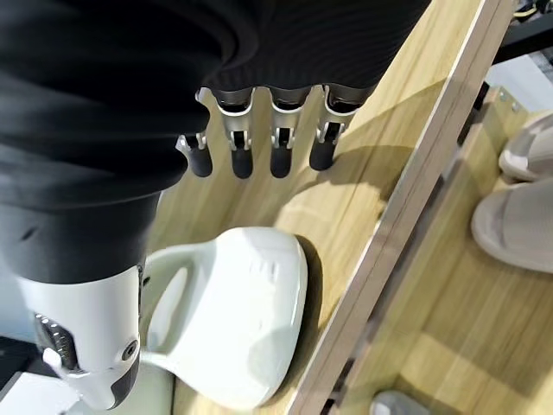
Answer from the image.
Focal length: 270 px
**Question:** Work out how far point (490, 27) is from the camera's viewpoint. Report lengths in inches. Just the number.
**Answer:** 5.0

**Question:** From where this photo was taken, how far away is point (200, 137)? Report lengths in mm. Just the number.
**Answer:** 144

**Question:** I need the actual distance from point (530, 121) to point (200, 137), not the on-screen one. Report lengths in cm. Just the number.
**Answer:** 49.5

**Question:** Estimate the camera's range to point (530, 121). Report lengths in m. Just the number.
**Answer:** 0.389

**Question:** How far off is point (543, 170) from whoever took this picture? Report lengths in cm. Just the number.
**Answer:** 35.3

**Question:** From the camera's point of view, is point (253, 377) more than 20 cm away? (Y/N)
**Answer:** N

